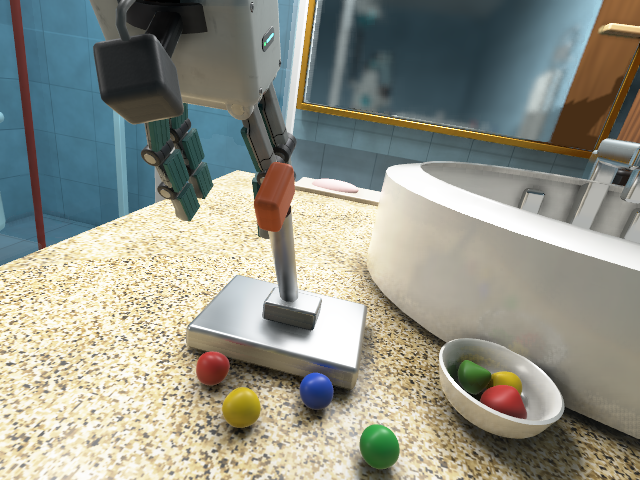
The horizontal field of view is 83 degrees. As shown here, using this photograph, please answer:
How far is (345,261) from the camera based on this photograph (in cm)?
49.6

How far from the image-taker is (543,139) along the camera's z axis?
169.7cm

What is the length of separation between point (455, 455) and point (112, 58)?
0.939ft

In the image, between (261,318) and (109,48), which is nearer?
(109,48)

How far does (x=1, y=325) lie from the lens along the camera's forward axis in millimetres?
285

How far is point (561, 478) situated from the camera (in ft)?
0.77

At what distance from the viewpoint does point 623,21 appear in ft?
4.90

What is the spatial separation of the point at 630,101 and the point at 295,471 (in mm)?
2215

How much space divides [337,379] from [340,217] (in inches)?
16.83

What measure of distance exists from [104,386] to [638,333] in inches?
14.40

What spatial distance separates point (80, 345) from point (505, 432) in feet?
1.02

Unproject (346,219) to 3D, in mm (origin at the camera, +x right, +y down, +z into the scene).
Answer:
(49, -38, 668)

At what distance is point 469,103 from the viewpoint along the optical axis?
1.71 meters

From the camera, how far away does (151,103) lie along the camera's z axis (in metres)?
0.14

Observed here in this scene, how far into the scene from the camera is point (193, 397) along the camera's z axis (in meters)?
0.25

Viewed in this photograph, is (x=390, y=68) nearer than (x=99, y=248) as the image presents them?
No

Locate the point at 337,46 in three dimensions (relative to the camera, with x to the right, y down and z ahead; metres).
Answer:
(0.084, -0.924, 1.730)

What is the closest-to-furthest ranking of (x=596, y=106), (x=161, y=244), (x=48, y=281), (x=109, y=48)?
1. (x=109, y=48)
2. (x=48, y=281)
3. (x=161, y=244)
4. (x=596, y=106)

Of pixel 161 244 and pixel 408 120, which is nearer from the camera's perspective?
pixel 161 244

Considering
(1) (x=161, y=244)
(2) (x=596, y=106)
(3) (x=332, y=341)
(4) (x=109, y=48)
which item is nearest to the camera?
(4) (x=109, y=48)

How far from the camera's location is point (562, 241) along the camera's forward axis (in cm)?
26.6

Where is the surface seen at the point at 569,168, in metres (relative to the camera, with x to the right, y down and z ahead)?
(1.226, -0.351, 1.780)

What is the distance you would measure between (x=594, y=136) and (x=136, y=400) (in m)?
2.05
